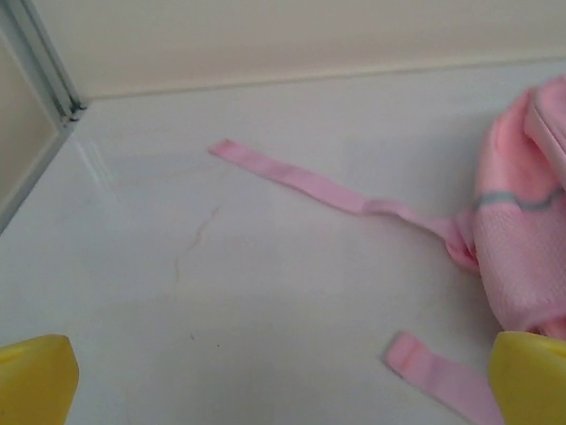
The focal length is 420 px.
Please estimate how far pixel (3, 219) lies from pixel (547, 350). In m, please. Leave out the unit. 0.460
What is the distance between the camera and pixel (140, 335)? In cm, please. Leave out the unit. 28.9
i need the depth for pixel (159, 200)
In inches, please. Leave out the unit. 15.2
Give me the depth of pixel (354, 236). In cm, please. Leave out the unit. 33.1
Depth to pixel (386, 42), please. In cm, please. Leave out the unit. 51.7
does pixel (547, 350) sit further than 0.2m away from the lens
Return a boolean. False
